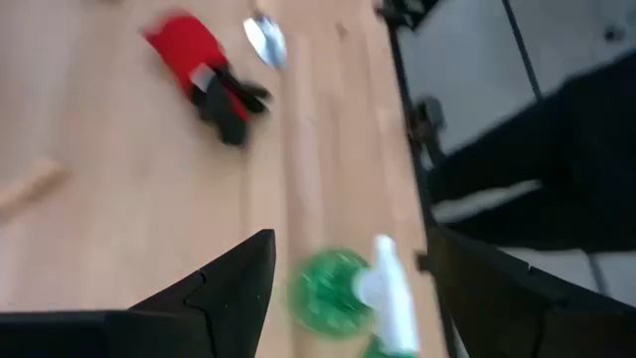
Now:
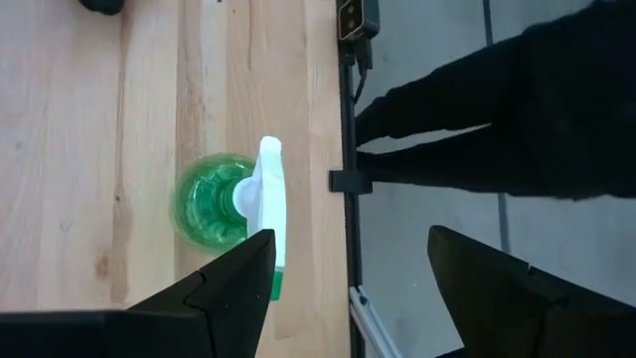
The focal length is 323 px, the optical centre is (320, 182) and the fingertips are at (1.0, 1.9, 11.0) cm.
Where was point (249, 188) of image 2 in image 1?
[372, 281]
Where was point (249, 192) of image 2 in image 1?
[373, 285]
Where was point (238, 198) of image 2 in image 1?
[363, 290]
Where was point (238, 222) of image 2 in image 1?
[354, 309]
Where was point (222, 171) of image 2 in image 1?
[332, 264]
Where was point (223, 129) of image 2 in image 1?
[321, 224]
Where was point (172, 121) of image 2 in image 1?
[282, 224]
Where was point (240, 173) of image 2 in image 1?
[349, 264]
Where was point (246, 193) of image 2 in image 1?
[370, 286]
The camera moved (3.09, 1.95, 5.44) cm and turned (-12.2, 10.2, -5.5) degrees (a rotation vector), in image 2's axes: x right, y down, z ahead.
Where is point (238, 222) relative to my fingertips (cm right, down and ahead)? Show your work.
Match in image 1: (354, 309)
Lens distortion: small
With the camera's turn undone = (354, 309) rotated by (12.2, -10.2, 5.5) degrees = (287, 234)
Disparity in x = 287 − 238 = 49 px
Pixels from centre = 287 − 320 = -33 px
Depth = (focal length × move right − pixels from centre × move ahead) ÷ disparity = (323 × 3.09 − (-33) × 5.44) ÷ 49 = (998.07 − (-179.52)) ÷ 49 = 1177.59 ÷ 49 = 24.0 cm
Right of the camera = (x − centre x) × depth ÷ focal length = (238 − 320) × 24.0 ÷ 323 = -6.1 cm
Down from the camera = (y − centre y) × depth ÷ focal length = (222 − 182) × 24.0 ÷ 323 = 3.0 cm
Offset = (right, down, depth) − fingertips = (-6.1, 3.0, 24.0) − (1.0, 1.9, 11.0) = (-7.1, 1.1, 13.0) cm
Between the fingers? no
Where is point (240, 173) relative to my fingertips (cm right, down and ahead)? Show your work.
Match in image 1: (349, 264)
Lens distortion: small
With the camera's turn undone = (349, 264) rotated by (12.2, -10.2, 5.5) degrees = (287, 193)
Disparity in x = 287 − 240 = 47 px
Pixels from centre = 287 − 320 = -33 px
Depth = (focal length × move right − pixels from centre × move ahead) ÷ disparity = (323 × 3.09 − (-33) × 5.44) ÷ 47 = (998.07 − (-179.52)) ÷ 47 = 1177.59 ÷ 47 = 25.1 cm
Right of the camera = (x − centre x) × depth ÷ focal length = (240 − 320) × 25.1 ÷ 323 = -6.2 cm
Down from the camera = (y − centre y) × depth ÷ focal length = (173 − 182) × 25.1 ÷ 323 = -0.7 cm
Offset = (right, down, depth) − fingertips = (-6.2, -0.7, 25.1) − (1.0, 1.9, 11.0) = (-7.2, -2.6, 14.1) cm
Between the fingers? no
